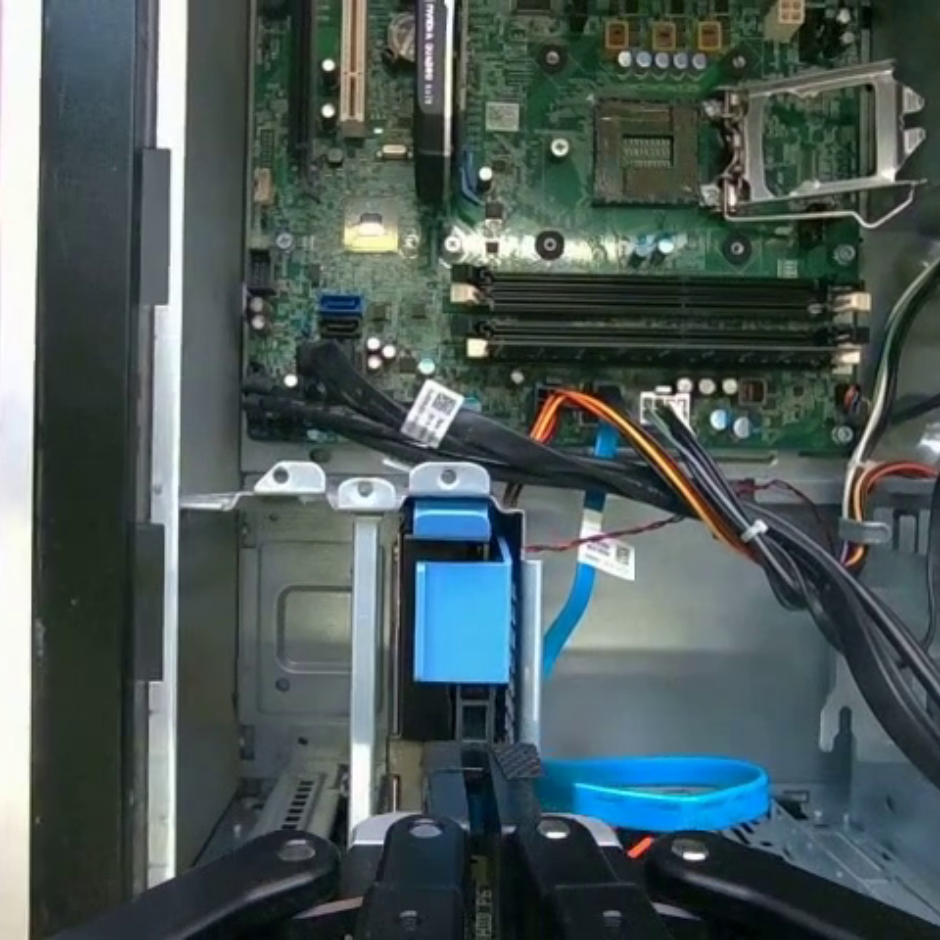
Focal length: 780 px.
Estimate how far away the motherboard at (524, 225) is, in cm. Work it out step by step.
True size ≈ 24.2 cm
Edge pixels: (250, 224), (859, 228)
Size in pixels = √((859 - 250)² + (228 - 224)²) = 609 px
Depth = focal length · true size / size in pixels = 780 · 24.2 / 609 = 31.0 cm
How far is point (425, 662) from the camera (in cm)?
16.5
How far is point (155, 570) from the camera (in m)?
0.16
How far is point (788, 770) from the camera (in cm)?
32.6
